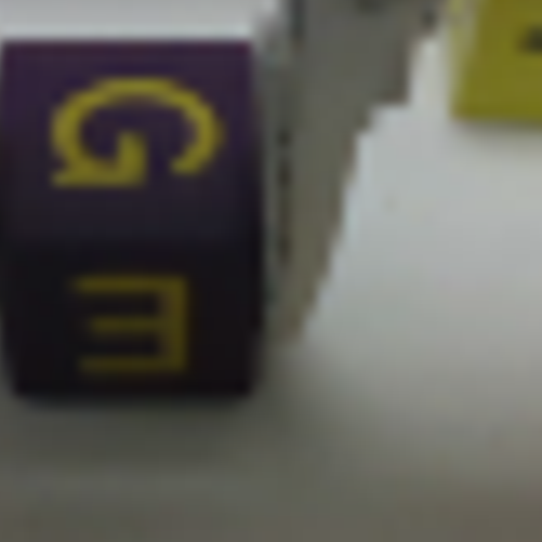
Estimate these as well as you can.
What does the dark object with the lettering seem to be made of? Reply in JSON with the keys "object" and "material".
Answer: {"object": "dark block with lettering", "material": "possibly painted wood or plastic, too blurry to be sure"}
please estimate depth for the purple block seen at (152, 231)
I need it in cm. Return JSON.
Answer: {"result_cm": 17.1}
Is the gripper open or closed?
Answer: Can't tell from this view
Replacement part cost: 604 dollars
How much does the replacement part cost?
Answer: The replacement part costs 604 dollars.
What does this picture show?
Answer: A blurry close-up shows a dark block with yellow letters on a pale surface, beside a grey jagged-edged shape, with part of a yellow object in the top right corner.
